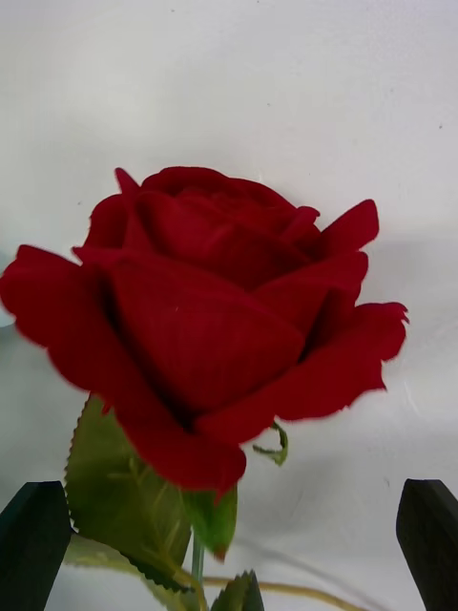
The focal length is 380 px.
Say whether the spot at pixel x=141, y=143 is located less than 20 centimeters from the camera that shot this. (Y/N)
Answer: Y.
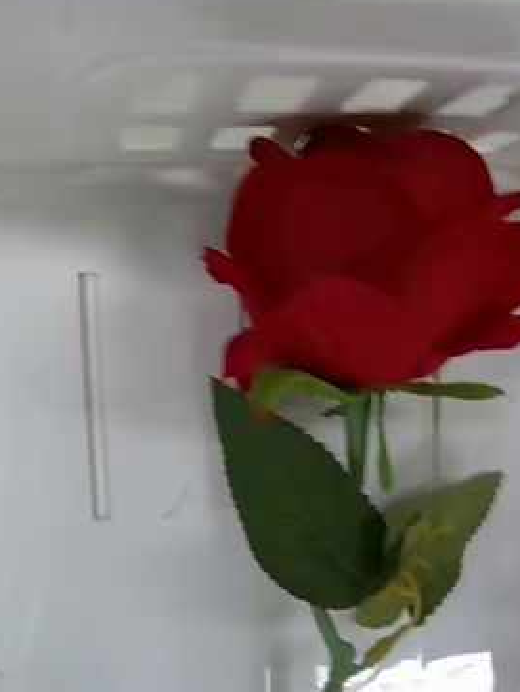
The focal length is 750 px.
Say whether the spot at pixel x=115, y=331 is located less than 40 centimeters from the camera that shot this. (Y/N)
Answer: Y.
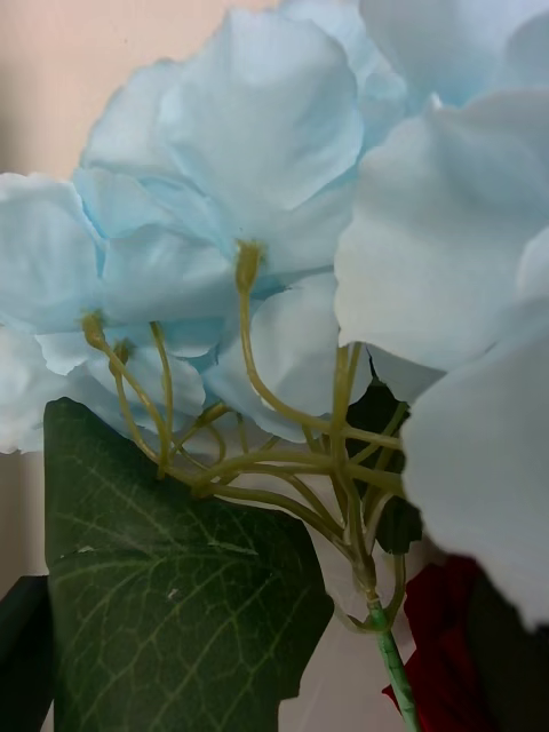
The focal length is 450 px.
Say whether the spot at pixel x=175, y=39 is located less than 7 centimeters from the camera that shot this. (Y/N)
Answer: N.
